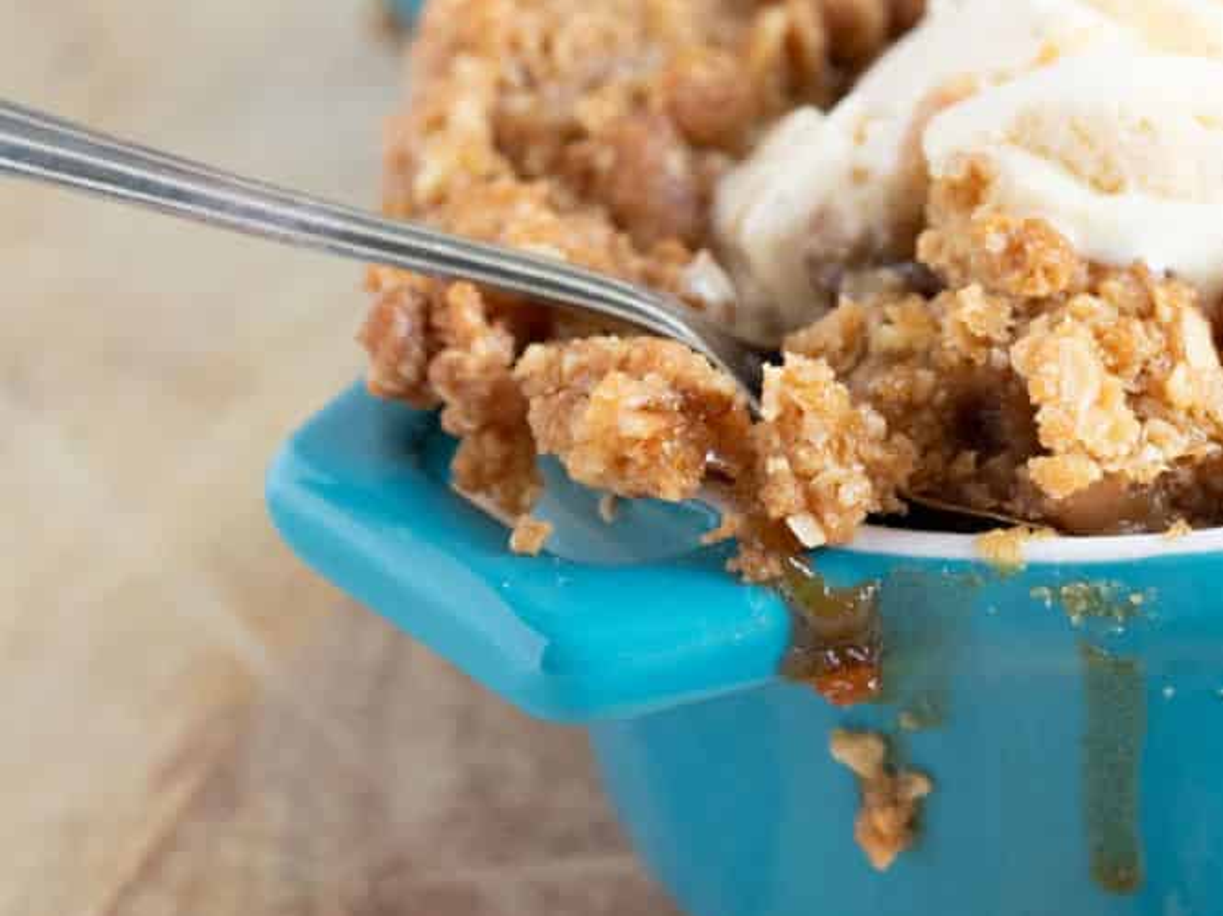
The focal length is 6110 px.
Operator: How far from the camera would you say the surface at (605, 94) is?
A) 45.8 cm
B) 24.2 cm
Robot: A
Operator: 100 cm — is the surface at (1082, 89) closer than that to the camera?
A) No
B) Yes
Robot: B
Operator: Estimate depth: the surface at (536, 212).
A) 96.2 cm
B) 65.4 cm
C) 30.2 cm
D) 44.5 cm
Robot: D
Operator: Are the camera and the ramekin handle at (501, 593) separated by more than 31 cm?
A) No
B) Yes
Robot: B
